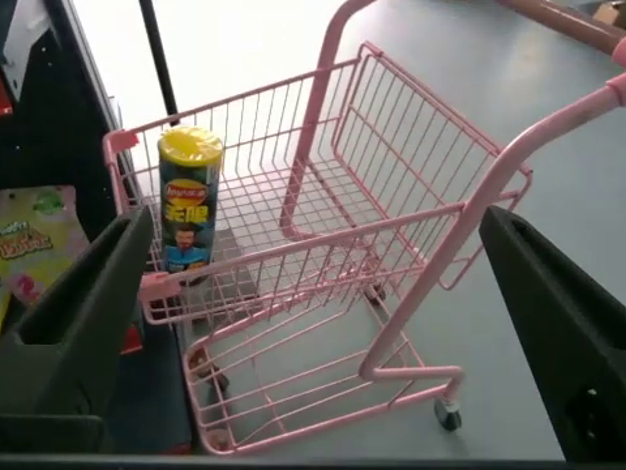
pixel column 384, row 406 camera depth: 97.4 cm
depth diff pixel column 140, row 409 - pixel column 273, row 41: -160.7 cm
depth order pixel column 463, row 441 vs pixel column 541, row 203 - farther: Pixel column 541, row 203
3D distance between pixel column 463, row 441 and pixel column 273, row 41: 228.3 cm
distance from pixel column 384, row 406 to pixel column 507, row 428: 36.3 cm
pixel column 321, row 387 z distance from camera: 112.2 cm
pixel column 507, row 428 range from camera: 110.4 cm
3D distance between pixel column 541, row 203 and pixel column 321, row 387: 114.9 cm
